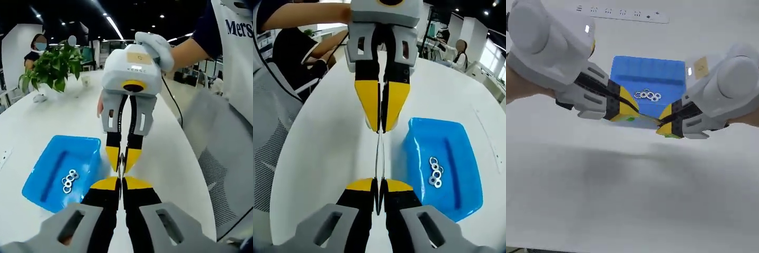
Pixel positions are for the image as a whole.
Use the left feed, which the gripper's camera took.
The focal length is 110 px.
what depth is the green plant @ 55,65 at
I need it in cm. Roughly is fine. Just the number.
36
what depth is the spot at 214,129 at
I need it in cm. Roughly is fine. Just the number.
25
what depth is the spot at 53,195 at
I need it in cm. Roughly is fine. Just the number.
15
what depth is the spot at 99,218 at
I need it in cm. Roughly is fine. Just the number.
4
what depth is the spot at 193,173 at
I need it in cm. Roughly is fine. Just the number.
21
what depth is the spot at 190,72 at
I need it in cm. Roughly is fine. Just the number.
399
